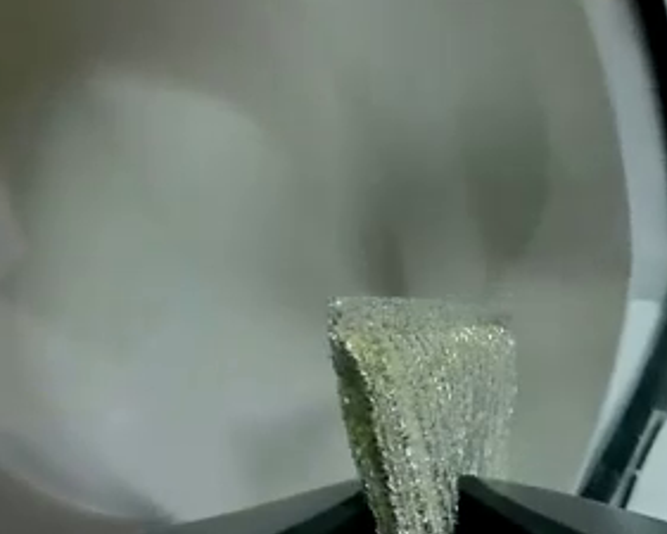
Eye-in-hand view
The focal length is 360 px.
[INFO] distance from camera to point (x=276, y=520): 7 cm
[INFO] distance from camera to point (x=188, y=229): 13 cm
[INFO] distance from camera to point (x=364, y=511): 8 cm
[INFO] distance from camera to point (x=480, y=501): 7 cm
[INFO] distance from camera to point (x=646, y=447): 13 cm
